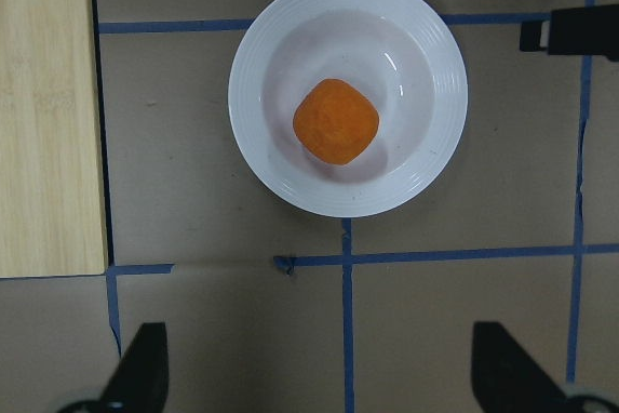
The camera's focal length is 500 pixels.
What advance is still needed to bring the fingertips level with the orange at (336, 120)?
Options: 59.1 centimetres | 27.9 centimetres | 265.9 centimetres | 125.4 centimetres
27.9 centimetres
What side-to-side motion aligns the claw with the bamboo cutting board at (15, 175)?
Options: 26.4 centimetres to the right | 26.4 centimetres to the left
26.4 centimetres to the left
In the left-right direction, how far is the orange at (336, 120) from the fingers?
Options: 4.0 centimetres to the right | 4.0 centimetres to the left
4.0 centimetres to the right
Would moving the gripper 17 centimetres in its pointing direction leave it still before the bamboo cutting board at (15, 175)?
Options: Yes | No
Yes
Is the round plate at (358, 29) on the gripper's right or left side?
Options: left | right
right
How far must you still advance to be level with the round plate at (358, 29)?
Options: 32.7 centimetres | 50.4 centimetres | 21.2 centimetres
32.7 centimetres
